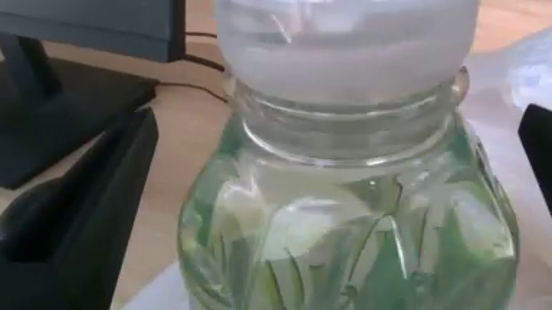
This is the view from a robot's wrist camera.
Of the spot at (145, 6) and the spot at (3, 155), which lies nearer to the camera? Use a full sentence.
Between the spot at (145, 6) and the spot at (3, 155), the one that comes first in depth is the spot at (145, 6).
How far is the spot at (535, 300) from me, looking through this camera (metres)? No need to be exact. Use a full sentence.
The estimated depth of the spot at (535, 300) from the camera is 0.23 m.
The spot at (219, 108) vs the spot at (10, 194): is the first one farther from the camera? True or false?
True.
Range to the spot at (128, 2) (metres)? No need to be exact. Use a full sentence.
Looking through the camera, the spot at (128, 2) is about 0.30 m away.
